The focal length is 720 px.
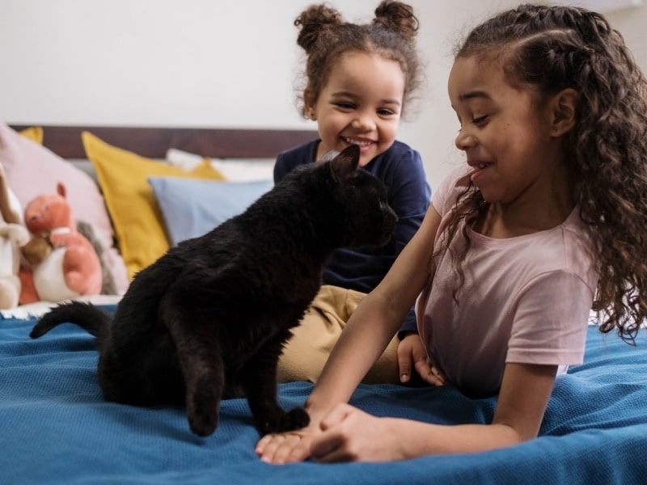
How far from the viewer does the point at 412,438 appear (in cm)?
95

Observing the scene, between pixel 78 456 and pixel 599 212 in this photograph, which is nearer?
pixel 78 456

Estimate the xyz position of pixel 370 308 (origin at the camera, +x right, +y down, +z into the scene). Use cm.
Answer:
(8, 12, 130)

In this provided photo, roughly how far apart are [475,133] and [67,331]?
117 cm

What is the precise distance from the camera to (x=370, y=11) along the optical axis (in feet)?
11.5

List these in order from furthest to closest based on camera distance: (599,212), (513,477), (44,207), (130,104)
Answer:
(130,104) → (44,207) → (599,212) → (513,477)

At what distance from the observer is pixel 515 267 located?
116cm

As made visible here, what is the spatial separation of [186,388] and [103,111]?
7.58 ft

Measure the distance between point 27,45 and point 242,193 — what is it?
3.42 ft

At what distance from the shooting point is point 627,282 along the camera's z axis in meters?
1.17

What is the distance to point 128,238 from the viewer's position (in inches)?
105

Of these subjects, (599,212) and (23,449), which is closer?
(23,449)

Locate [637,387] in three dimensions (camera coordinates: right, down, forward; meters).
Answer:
(0.56, 0.26, 1.27)

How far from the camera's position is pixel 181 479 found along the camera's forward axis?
0.84 meters

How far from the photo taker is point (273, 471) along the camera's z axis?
0.86 meters

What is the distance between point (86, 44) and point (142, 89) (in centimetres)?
29

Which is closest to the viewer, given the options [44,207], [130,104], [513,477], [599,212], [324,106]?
[513,477]

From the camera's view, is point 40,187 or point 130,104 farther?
point 130,104

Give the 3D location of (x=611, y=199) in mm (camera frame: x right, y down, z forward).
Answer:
(449, -68, 1122)

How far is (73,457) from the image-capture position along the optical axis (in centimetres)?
89

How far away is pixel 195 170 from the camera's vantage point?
302 centimetres

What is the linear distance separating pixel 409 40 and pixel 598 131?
1.02 metres

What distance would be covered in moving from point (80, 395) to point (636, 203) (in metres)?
0.96
